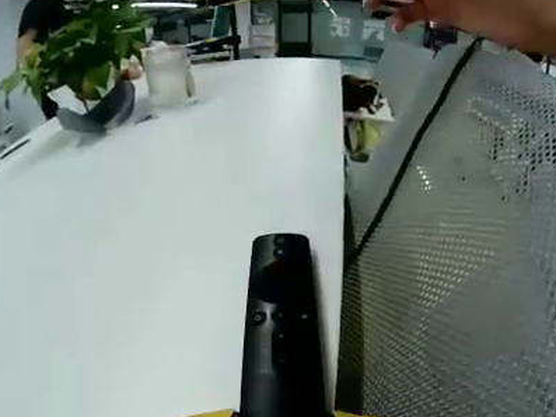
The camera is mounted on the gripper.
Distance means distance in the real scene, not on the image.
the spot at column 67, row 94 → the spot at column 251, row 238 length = 58.6 cm
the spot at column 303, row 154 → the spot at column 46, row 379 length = 31.6 cm
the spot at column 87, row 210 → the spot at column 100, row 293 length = 13.3 cm
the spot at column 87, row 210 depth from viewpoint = 26.8 cm
